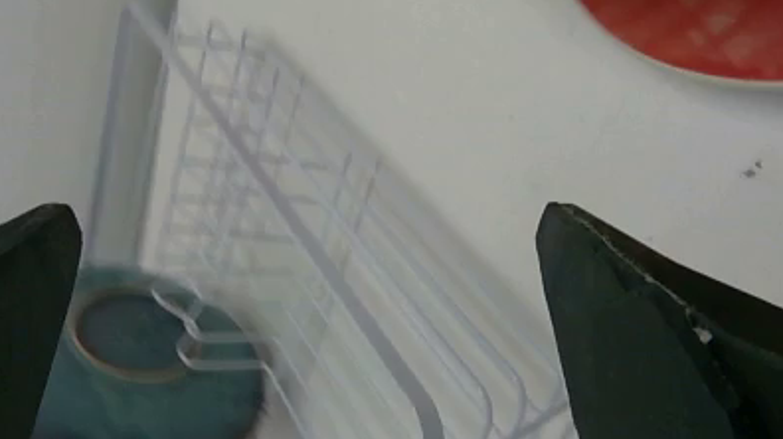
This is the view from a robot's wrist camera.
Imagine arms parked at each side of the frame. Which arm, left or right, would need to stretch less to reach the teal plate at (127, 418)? Left
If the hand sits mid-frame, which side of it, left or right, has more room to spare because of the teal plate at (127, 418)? Right
